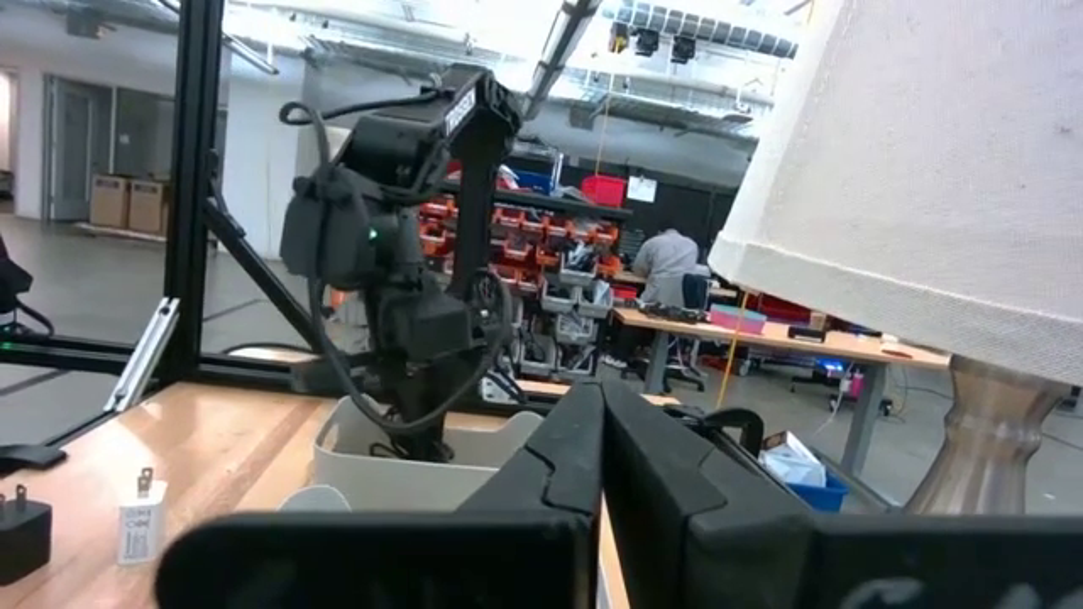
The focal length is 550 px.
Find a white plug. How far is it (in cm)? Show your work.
Pixel: (141, 533)
Edge pixels: (140, 563), (144, 468)
Size in pixels = sqrt((144 - 140)^2 + (563 - 468)^2) = 95 px
Physical size ≈ 6.8 cm
Distance = focal length * physical size / size in pixels = 550 * 6.8 / 95 = 39.4 cm
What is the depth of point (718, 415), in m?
0.795
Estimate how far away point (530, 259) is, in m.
2.422
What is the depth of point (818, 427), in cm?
324.2
